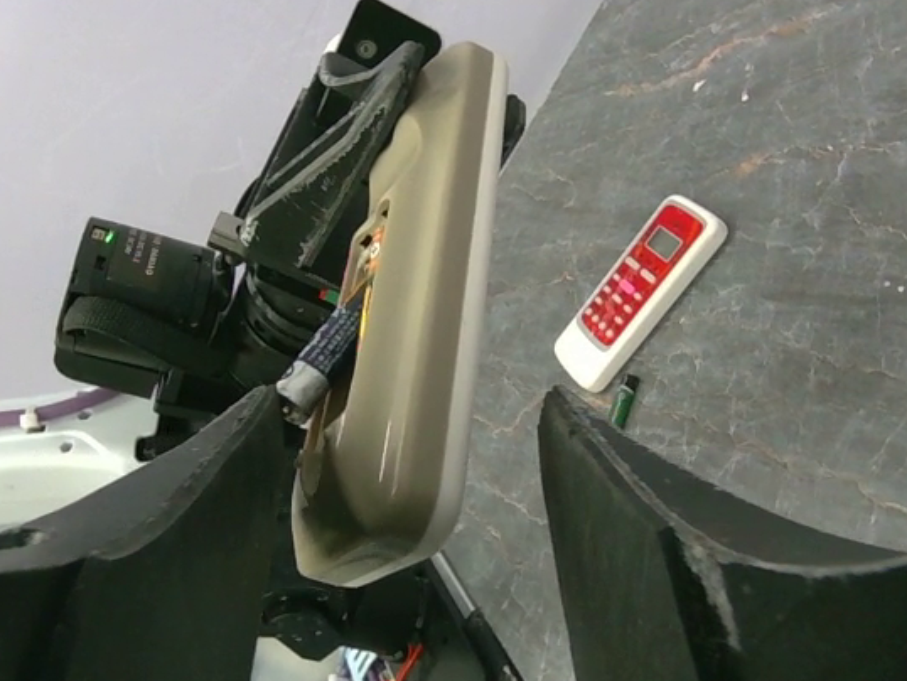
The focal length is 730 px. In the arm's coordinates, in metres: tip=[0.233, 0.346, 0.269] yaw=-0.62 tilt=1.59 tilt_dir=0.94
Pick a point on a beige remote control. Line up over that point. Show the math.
Beige remote control: pixel (418, 284)
Spot straight below the gripper: (411, 399)
Error right in the picture ≈ 0.018 m
Error up in the picture ≈ 0.011 m
Picture right, in the arm's axes = (cos(yaw), sin(yaw)) = (cos(-0.62), sin(-0.62)) = (0.814, -0.581)
Picture up, in the arm's axes = (-sin(yaw), cos(yaw)) = (0.581, 0.814)
Move = error right · picture right + error up · picture up = 0.018 · (0.814, -0.581) + 0.011 · (0.581, 0.814) = (0.021, -0.002) m
New position = tip + move = (0.233, 0.346) + (0.021, -0.002) = (0.254, 0.344) m
Distance to move = √(0.021² + (-0.002)²) = 0.021 m
Lined up already (within 0.02 m)? 0.021 ≥ 0.02, so no
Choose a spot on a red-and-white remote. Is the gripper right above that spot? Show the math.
Red-and-white remote: pixel (641, 292)
Spot straight below the gripper: (411, 399)
Error right in the picture ≈ -0.076 m, ignoring height (the point only appears right of the landing spot because of the viewpoint)
Error up in the picture ≈ 0.220 m
Picture right, in the arm's axes = (cos(yaw), sin(yaw)) = (cos(-0.62), sin(-0.62)) = (0.814, -0.581)
Picture up, in the arm's axes = (-sin(yaw), cos(yaw)) = (0.581, 0.814)
Move = error right · picture right + error up · picture up = -0.076 · (0.814, -0.581) + 0.220 · (0.581, 0.814) = (0.066, 0.223) m
New position = tip + move = (0.233, 0.346) + (0.066, 0.223) = (0.299, 0.569) m
Distance to move = √(0.066² + 0.223²) = 0.233 m
Lined up (within 0.02 m)? 0.233 ≥ 0.02, so no
